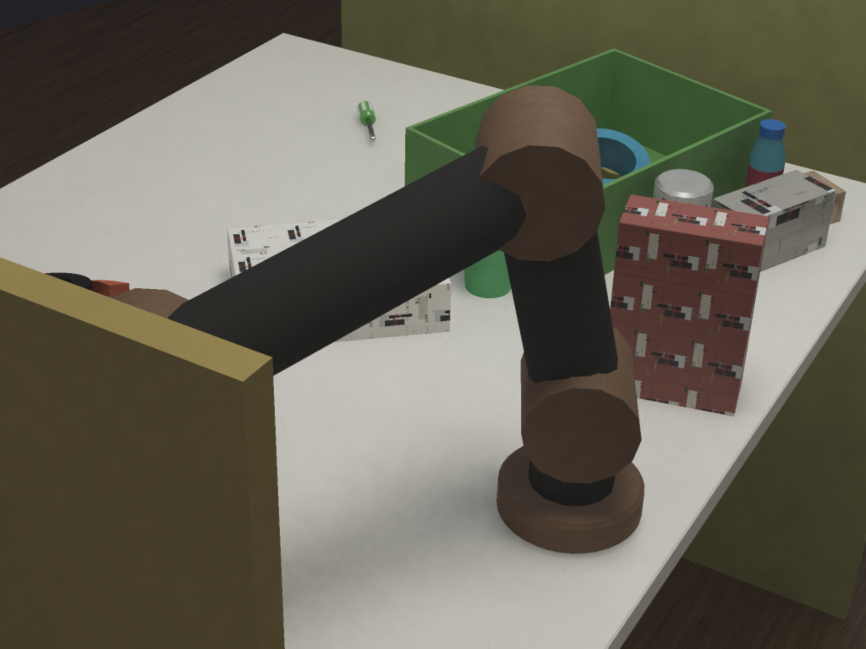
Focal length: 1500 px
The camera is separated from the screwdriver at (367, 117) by 6.8 ft.
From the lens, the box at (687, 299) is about 4.8 ft away.
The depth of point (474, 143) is 6.2 ft.
